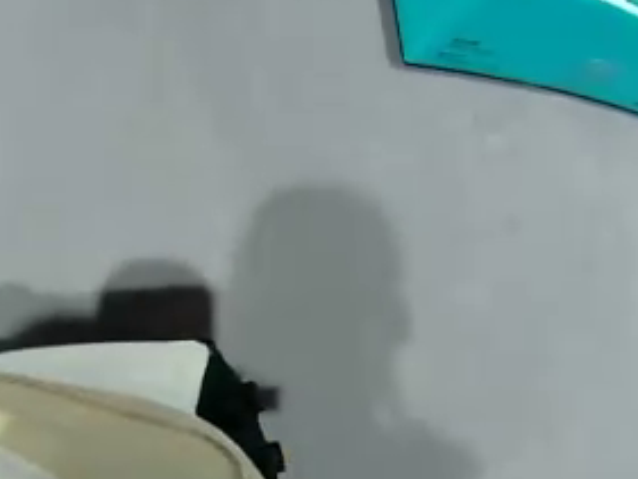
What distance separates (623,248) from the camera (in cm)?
36.9

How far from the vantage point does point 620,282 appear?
0.364m

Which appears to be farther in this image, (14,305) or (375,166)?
(375,166)

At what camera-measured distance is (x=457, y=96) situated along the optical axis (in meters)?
0.346

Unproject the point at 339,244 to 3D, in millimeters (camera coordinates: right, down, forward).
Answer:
(13, 3, 312)

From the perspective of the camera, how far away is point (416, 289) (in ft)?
1.050

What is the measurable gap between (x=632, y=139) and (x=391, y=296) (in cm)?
30.0

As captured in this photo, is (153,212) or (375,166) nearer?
(153,212)

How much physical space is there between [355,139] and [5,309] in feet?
0.841

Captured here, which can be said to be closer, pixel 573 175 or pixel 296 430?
pixel 296 430

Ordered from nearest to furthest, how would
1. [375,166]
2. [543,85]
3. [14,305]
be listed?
1. [14,305]
2. [375,166]
3. [543,85]

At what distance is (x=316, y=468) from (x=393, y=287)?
0.431 ft

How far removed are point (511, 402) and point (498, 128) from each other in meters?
0.209

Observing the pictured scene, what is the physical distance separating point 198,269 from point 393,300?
5.05 inches

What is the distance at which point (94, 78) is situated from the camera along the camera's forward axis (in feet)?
0.953

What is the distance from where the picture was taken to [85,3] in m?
0.295

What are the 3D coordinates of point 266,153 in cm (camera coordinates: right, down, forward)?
(-3.3, -5.7, 30.9)

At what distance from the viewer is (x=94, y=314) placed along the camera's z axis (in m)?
0.273

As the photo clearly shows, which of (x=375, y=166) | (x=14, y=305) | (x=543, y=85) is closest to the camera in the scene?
(x=14, y=305)

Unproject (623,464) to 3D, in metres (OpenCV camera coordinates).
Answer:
(0.291, 0.192, 0.348)

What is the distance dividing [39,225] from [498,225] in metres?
0.316

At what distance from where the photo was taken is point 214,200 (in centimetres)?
29.8

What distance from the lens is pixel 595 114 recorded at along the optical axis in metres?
0.379
